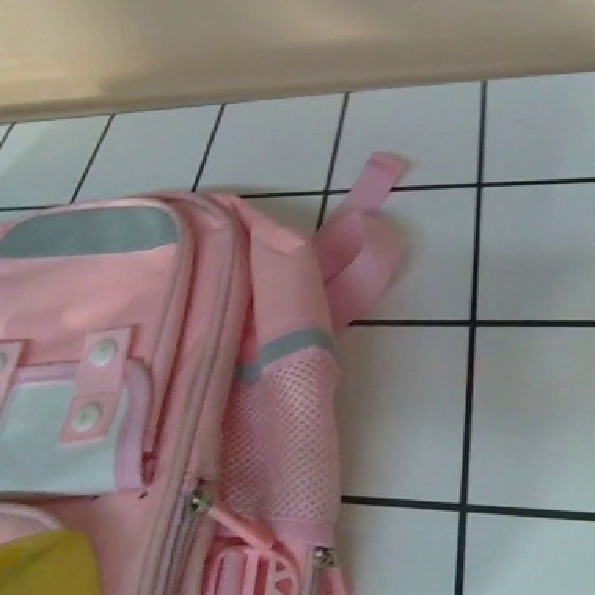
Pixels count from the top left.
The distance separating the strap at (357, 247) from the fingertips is 28cm.
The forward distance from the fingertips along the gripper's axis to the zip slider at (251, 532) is 12cm.
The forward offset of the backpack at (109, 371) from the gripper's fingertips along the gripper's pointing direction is 18cm.
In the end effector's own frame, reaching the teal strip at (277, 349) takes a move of 4cm to the left, 6cm down and 19cm forward.
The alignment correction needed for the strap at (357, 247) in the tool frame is 1cm to the left and 5cm down.
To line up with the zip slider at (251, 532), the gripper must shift left.
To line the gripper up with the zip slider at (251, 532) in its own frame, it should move 5cm to the left and 11cm down.
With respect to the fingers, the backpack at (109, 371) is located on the left.
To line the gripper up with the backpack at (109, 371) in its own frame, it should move 12cm to the left and 7cm down.
